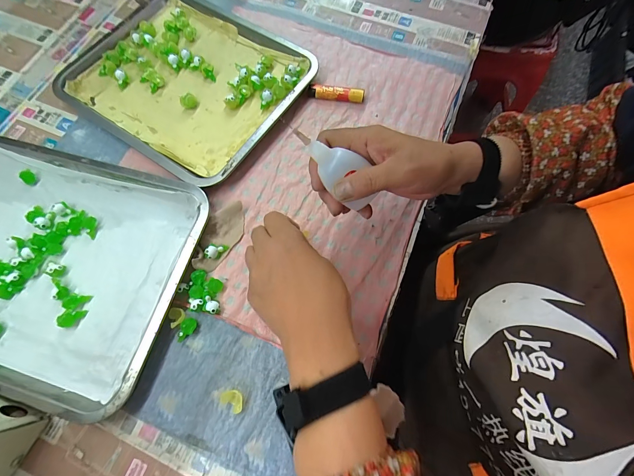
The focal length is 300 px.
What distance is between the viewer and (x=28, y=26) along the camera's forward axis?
1.562 ft

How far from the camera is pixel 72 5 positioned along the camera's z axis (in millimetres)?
496

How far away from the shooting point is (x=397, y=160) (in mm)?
248

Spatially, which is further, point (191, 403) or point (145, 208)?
point (145, 208)

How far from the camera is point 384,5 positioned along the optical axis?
0.480m

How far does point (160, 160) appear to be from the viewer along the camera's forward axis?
0.376m

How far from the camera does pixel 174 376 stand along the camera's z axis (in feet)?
1.018

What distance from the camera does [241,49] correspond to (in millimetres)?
459

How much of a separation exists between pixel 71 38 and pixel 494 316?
27.99 inches

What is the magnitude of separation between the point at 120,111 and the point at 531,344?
1.825 feet

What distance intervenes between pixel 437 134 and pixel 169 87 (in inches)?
15.54

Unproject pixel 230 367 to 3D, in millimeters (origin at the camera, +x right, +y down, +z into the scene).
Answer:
(-91, 136, 311)

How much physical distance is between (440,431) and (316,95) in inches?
17.89

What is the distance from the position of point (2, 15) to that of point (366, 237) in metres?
0.695

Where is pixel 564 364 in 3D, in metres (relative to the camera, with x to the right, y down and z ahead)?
(0.177, 0.091, 0.211)

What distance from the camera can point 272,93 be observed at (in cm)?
41.5

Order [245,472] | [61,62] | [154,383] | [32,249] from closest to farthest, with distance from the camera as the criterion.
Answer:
[245,472] < [154,383] < [32,249] < [61,62]

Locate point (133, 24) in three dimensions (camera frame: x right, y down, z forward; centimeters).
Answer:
(-28.9, -33.7, 46.4)

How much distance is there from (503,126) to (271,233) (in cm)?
27.7

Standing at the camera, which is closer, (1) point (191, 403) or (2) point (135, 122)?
(1) point (191, 403)

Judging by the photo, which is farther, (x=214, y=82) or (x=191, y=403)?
(x=214, y=82)

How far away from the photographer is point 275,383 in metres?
0.305

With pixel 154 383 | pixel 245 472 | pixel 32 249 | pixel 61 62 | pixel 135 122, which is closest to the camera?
pixel 245 472
